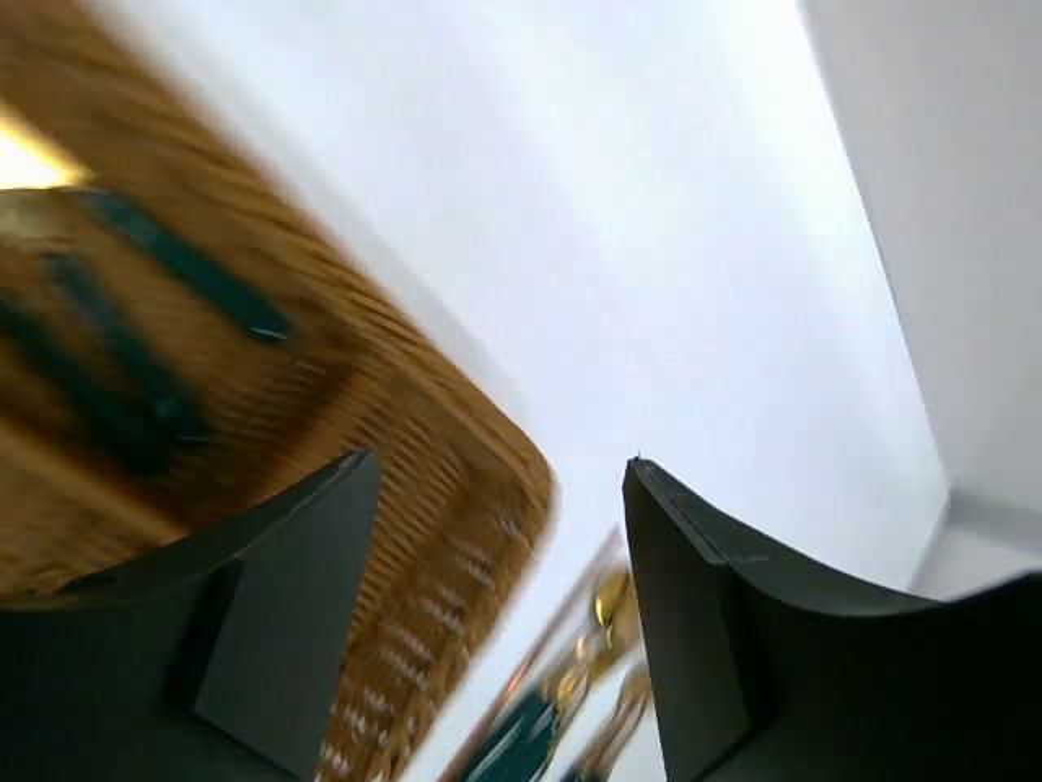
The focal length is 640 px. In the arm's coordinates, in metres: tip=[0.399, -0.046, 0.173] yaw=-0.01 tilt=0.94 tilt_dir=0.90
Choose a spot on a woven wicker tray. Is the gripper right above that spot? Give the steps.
Woven wicker tray: at (360, 382)
Where the gripper would land: (279, 386)
Offset right in the picture ≈ 0.016 m
Offset up in the picture ≈ 0.006 m
Picture right, in the arm's axes = (cos(yaw), sin(yaw)) = (cos(-0.01), sin(-0.01)) = (1.000, -0.010)
Picture up, in the arm's axes = (-sin(yaw), cos(yaw)) = (0.010, 1.000)
Move = offset right × picture right + offset up × picture up = 0.016 × (1.000, -0.010) + 0.006 × (0.010, 1.000) = (0.016, 0.006) m
Target = tip + move = (0.399, -0.046) + (0.016, 0.006) = (0.415, -0.040) m
Distance to move = √(0.016² + 0.006²) = 0.017 m
Lined up (within 0.02 m)? 0.017 < 0.02, so yes
